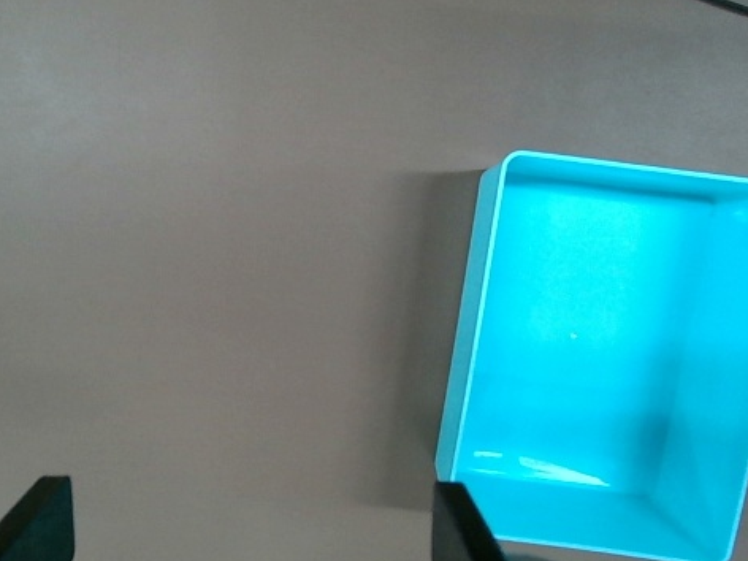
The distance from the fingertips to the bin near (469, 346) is 38.1 cm.
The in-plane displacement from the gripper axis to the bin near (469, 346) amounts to 15.7 cm to the right and 4.5 cm down.
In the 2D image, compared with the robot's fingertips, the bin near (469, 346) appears higher.
